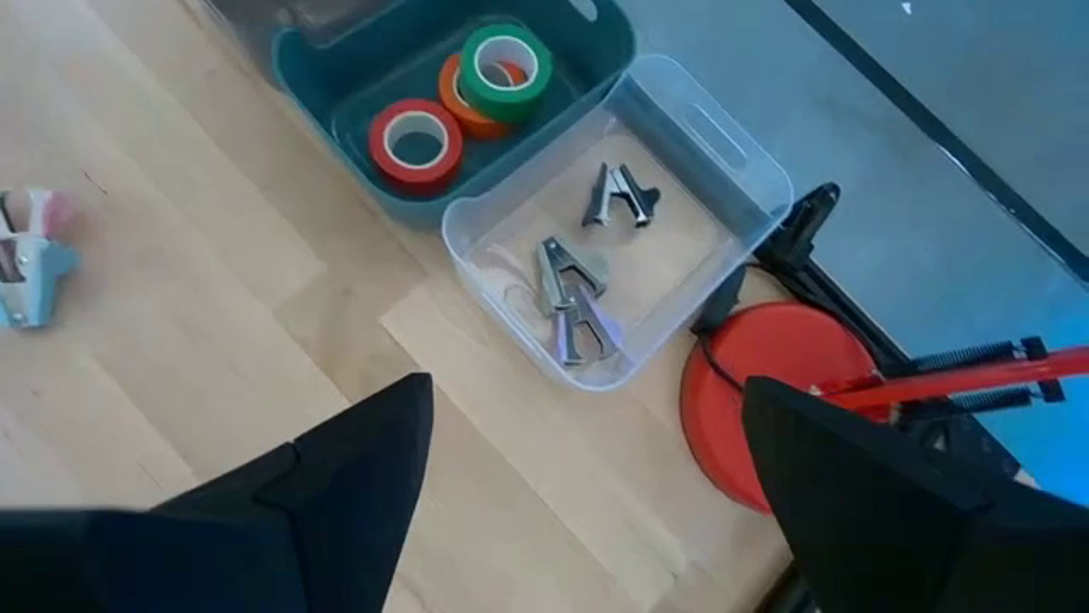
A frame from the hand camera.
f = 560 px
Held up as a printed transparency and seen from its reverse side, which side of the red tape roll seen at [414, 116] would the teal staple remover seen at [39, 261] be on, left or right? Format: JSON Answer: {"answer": "right"}
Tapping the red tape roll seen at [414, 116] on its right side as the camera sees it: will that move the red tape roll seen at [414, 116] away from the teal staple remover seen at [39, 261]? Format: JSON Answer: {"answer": "no"}
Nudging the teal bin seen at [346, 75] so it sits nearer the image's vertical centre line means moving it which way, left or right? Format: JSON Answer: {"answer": "right"}
